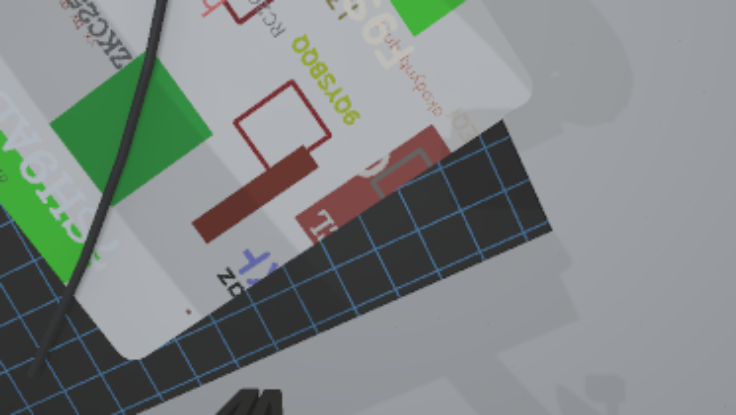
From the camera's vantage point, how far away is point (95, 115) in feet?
1.130

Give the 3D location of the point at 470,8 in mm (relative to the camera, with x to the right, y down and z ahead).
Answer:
(60, -116, 324)

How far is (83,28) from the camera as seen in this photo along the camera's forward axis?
33.2 centimetres

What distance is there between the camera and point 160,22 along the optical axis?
1.067 ft

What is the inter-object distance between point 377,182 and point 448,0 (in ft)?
0.378

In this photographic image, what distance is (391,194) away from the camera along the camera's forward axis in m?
0.352

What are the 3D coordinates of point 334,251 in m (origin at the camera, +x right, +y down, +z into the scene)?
(-0.021, 0.027, 0.361)

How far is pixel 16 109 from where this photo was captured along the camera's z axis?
34.5 cm

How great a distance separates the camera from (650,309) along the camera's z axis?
113.3cm

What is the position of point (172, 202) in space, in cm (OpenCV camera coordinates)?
(-12.3, -0.4, 35.6)

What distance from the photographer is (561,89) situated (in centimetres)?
103.8

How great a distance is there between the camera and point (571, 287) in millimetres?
1127

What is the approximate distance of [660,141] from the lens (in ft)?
3.464
